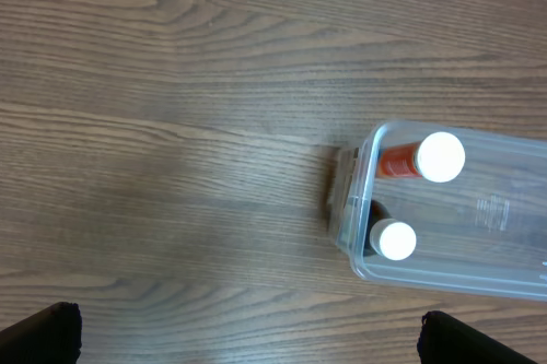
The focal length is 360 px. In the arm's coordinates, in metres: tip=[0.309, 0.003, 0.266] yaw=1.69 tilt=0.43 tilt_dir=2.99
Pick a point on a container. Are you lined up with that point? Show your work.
Container: at (505, 245)
Where the gripper would land: (215, 217)
Offset right in the picture: about 0.335 m
Offset up in the picture: about -0.033 m
Picture right, in the arm's axes = (cos(yaw), sin(yaw)) = (cos(1.69), sin(1.69)) = (-0.119, 0.993)
Picture up, in the arm's axes = (-sin(yaw), cos(yaw)) = (-0.993, -0.119)
Move = offset right * picture right + offset up * picture up = 0.335 * (-0.119, 0.993) + (-0.033) * (-0.993, -0.119) = (-0.007, 0.337) m
Target = tip + move = (0.309, 0.003) + (-0.007, 0.337) = (0.302, 0.340) m
Length of the move = sqrt((-0.007)^2 + 0.337^2) = 0.337 m
Lined up (within 0.02 m)? 0.337 >= 0.02, so no
